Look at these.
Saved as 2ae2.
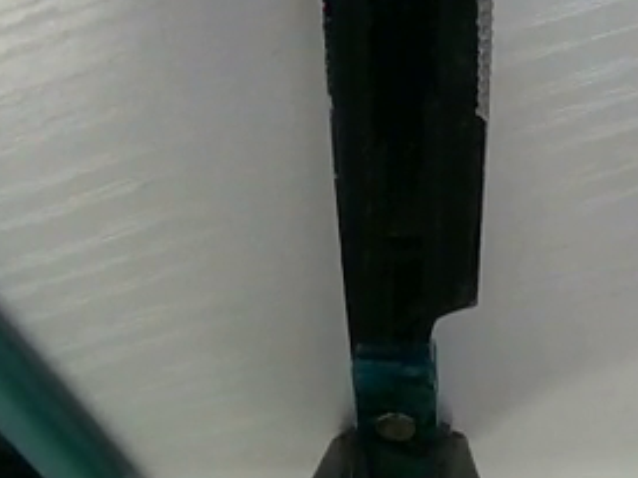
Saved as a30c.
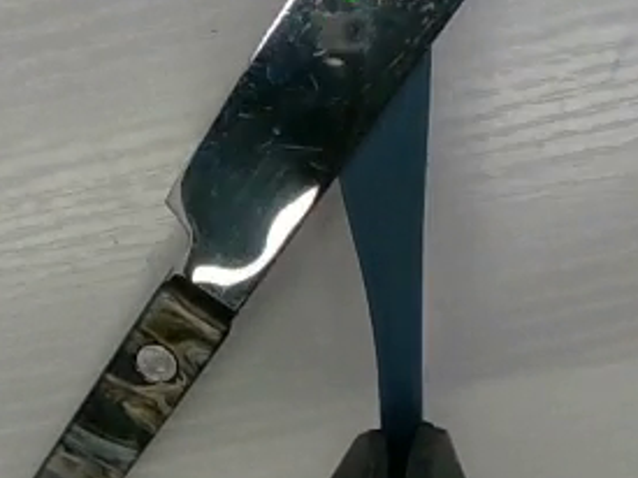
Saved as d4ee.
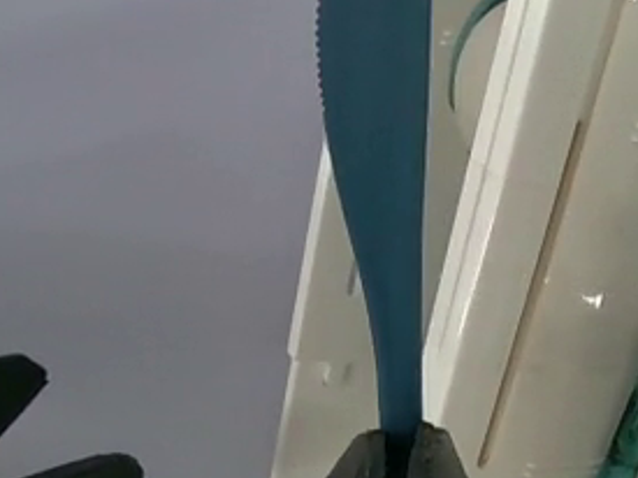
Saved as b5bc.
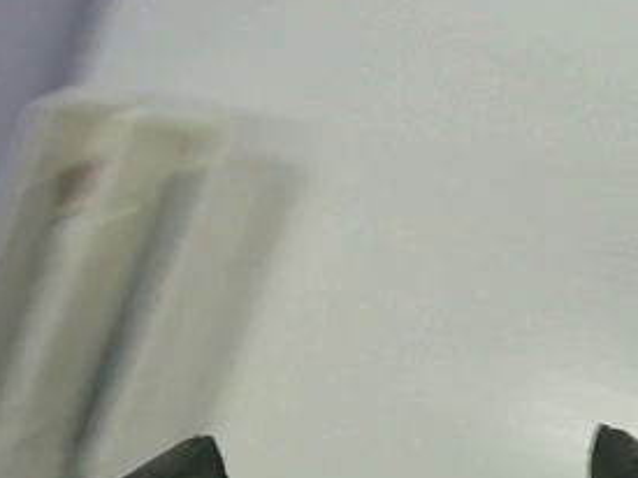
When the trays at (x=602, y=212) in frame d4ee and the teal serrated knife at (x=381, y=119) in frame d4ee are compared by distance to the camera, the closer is the teal serrated knife.
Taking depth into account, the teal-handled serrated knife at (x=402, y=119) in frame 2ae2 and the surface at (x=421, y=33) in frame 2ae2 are 1.0 centimetres apart.
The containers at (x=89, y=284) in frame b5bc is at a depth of 58.5 centimetres.
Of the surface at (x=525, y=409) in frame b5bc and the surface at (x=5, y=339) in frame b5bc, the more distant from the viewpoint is the surface at (x=5, y=339) in frame b5bc.
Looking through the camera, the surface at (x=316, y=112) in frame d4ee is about 38.8 centimetres away.
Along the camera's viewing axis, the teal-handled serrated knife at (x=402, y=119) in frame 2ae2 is 10.4 centimetres out.
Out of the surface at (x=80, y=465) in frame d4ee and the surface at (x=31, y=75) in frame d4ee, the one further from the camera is the surface at (x=31, y=75) in frame d4ee.
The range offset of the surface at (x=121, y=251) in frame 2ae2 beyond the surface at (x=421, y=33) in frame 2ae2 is 2.3 centimetres.
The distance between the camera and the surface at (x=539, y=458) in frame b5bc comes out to 37.8 centimetres.
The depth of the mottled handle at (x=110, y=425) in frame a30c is 16.0 centimetres.
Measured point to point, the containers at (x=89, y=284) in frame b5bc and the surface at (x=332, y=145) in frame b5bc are 18.3 centimetres apart.
